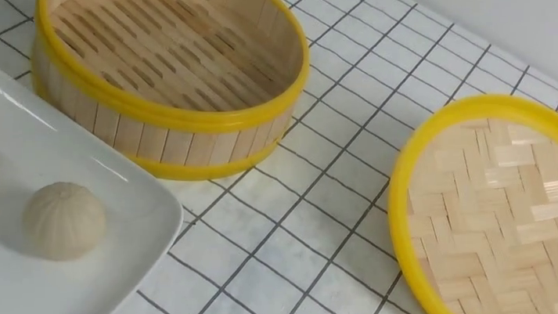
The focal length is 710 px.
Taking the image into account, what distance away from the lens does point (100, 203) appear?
49.2 cm

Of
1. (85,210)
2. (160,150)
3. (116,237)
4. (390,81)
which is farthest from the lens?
(390,81)

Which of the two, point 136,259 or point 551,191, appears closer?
point 136,259

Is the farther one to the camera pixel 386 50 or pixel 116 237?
pixel 386 50

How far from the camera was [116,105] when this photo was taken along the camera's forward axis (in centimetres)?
49.6

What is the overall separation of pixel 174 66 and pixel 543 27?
1.444 ft

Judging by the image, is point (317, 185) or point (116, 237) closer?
point (116, 237)

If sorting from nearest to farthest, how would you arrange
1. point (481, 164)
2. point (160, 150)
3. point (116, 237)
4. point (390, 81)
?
1. point (116, 237)
2. point (160, 150)
3. point (481, 164)
4. point (390, 81)

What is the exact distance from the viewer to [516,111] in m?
0.585

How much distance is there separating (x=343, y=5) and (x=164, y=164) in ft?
1.195

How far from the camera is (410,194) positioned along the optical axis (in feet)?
1.769

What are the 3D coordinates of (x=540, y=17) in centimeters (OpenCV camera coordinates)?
(28.4, -15.1, 80.5)

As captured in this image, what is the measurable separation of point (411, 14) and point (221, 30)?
282mm

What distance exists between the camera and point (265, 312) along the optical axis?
47.7cm

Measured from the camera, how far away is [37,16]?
527 mm

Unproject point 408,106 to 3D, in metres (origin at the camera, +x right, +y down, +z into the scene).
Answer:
(0.125, -0.049, 0.704)

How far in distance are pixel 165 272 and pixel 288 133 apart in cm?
19.5

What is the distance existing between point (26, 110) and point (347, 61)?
0.334 meters

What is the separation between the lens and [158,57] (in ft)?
1.946

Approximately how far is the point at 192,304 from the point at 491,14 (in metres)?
0.537

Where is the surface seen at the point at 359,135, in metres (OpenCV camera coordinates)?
(0.073, -0.020, 0.648)

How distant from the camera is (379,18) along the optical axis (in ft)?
2.646

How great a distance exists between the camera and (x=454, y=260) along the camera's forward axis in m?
0.535
